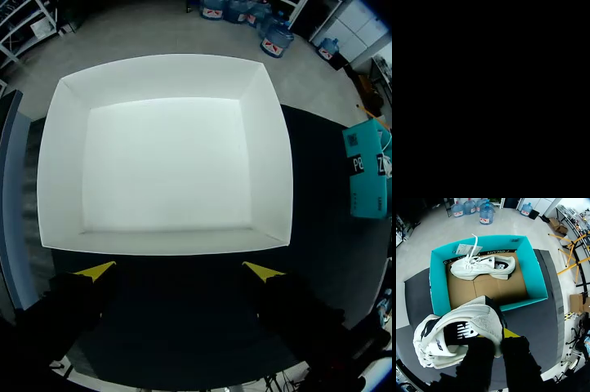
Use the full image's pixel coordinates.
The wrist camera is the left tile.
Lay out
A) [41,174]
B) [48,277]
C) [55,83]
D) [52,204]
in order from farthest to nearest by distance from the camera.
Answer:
1. [48,277]
2. [55,83]
3. [52,204]
4. [41,174]

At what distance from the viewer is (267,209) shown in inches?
11.26

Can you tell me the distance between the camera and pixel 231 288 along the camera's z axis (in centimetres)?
35.2

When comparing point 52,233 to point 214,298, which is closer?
point 52,233

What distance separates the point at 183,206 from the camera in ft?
1.13

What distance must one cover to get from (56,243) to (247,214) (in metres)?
0.36

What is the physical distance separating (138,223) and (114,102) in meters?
0.28

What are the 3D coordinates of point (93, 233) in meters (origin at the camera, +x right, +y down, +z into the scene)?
(-0.210, 0.078, 0.306)

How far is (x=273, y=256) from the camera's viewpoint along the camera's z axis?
0.36m

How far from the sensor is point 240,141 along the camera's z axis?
0.36 meters

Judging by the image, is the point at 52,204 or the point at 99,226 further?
the point at 99,226

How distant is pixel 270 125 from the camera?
25.5 cm

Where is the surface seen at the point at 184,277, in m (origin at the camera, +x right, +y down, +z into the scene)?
(-0.021, 0.175, 0.343)

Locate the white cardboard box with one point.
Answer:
[165,155]

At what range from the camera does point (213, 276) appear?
0.35 m

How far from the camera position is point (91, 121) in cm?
32.6

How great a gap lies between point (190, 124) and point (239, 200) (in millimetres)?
193

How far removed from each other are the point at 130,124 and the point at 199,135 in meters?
0.15
